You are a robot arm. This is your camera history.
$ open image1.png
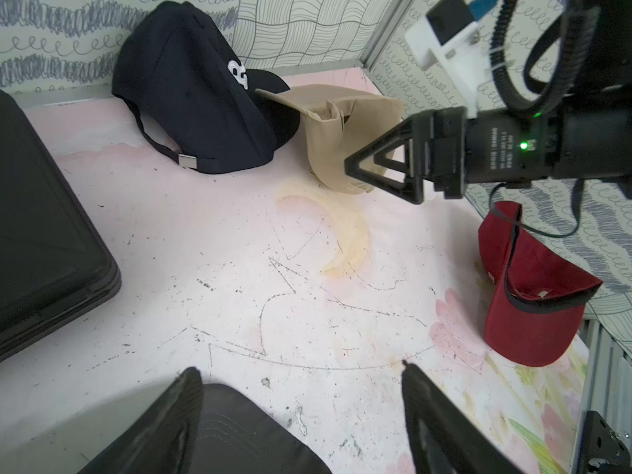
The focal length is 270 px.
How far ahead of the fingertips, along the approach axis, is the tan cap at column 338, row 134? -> 24.0 cm
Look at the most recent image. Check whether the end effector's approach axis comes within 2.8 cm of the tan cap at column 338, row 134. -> no
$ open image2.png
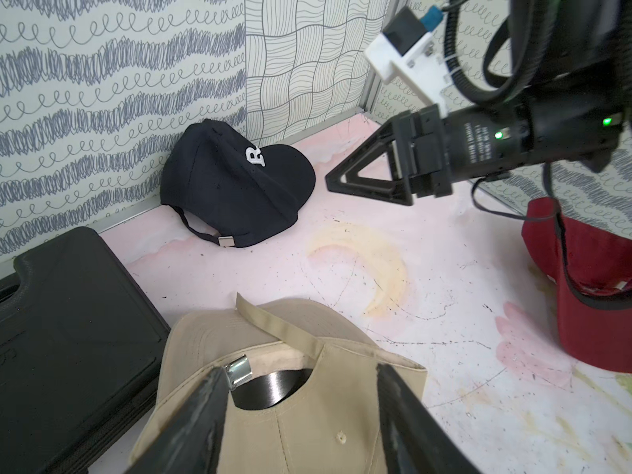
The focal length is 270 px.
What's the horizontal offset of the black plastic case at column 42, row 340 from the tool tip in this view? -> 21.6 cm left
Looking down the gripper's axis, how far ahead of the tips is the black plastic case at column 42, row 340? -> 9.6 cm
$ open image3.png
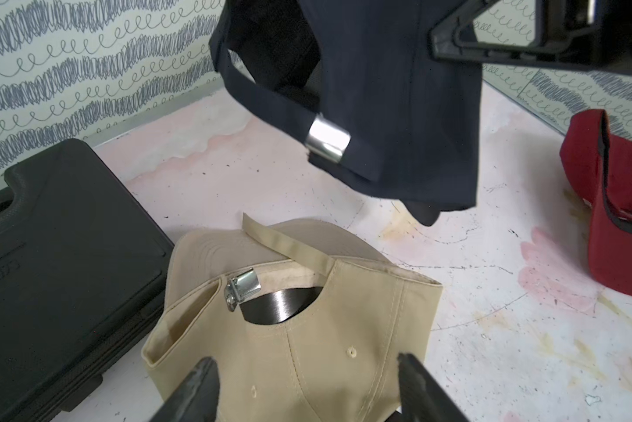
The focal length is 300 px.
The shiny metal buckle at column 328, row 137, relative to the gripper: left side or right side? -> right
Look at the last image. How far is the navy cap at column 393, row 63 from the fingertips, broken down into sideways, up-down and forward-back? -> 5.1 cm right, then 7.9 cm up, then 13.2 cm forward
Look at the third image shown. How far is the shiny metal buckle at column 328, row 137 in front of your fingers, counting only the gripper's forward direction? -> 9.2 cm
